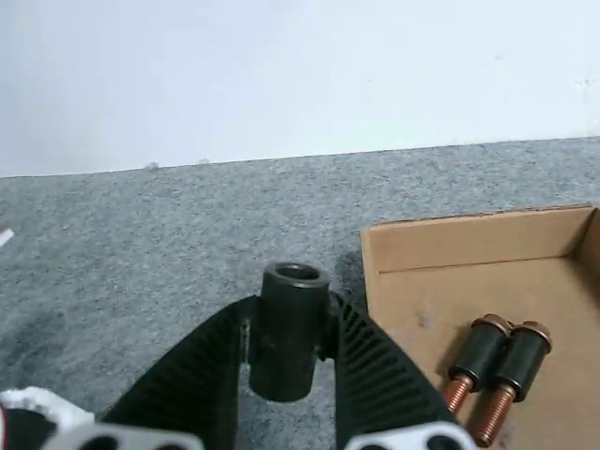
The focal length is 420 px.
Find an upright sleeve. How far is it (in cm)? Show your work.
Location: (286, 341)
Edge pixels: (249, 326), (325, 338)
Size in pixels = √((325 − 249)² + (338 − 326)²) = 77 px
Physical size ≈ 2.2 cm
Depth = focal length × physical size ÷ size in pixels = 420 × 2.2 ÷ 77 = 12.0 cm
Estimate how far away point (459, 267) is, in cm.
29.1
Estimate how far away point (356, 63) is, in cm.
40.0
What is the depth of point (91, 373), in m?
0.256
